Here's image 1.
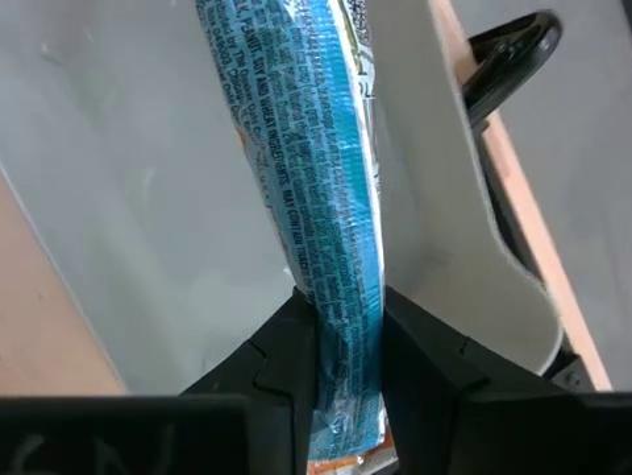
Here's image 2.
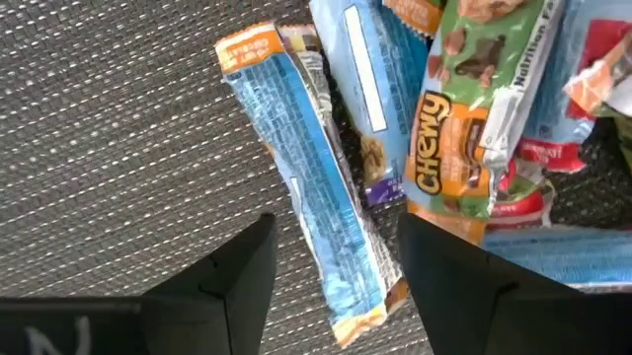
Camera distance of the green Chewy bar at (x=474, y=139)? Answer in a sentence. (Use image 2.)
Its depth is about 0.104 metres.
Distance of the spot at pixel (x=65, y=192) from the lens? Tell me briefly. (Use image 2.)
Roughly 0.144 metres from the viewpoint.
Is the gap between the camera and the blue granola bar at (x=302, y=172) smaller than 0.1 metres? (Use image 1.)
yes
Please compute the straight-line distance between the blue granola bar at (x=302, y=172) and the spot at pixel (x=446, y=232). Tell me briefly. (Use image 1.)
Straight line: 0.138 metres.
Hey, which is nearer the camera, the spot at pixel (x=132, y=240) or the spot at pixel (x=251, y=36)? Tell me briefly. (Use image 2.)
The spot at pixel (x=251, y=36), I think.
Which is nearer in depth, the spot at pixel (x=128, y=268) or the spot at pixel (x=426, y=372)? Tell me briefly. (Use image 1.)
the spot at pixel (x=426, y=372)
